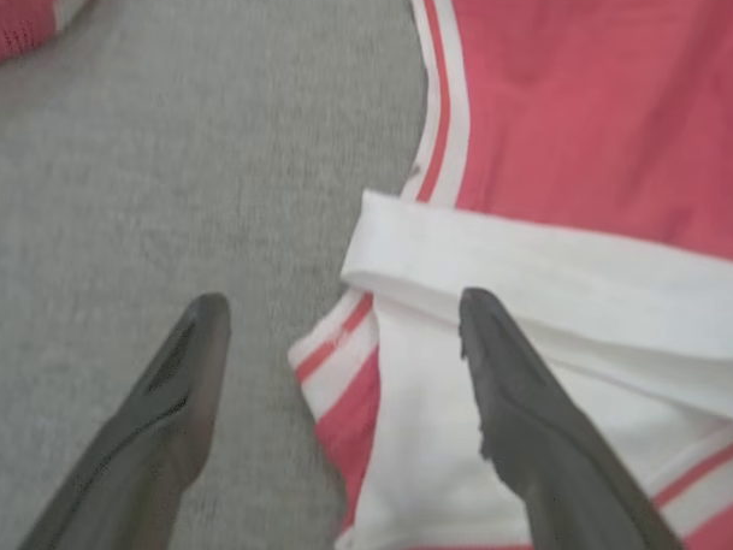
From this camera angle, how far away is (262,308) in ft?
0.494

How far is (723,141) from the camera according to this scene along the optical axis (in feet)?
0.608

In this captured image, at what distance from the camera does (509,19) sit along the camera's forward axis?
7.70 inches

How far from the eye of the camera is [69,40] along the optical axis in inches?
7.06

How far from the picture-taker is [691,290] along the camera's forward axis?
0.147 meters

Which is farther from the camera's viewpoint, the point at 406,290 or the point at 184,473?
the point at 406,290

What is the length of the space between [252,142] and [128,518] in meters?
0.127

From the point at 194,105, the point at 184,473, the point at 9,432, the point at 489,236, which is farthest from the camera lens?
the point at 194,105

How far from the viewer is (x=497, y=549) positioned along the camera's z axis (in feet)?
0.418

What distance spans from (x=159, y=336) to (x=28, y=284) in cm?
3.6

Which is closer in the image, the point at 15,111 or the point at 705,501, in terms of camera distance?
the point at 705,501

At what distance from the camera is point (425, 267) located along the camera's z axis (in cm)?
14.9

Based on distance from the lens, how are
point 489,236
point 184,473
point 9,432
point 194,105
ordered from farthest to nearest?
point 194,105 → point 489,236 → point 9,432 → point 184,473

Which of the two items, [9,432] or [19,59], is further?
[19,59]

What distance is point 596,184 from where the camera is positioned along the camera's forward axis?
171 millimetres

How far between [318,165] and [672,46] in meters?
0.120

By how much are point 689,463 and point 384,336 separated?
0.077 meters

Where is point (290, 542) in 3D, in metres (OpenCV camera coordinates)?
(-0.017, 0.060, 0.132)

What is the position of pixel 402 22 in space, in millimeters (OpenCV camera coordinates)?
(13, -90, 208)

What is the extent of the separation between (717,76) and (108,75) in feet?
0.639

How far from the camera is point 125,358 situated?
0.459 ft

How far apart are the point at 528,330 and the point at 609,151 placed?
0.067m

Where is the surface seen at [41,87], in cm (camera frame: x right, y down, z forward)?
(-9.7, -5.6, 16.9)
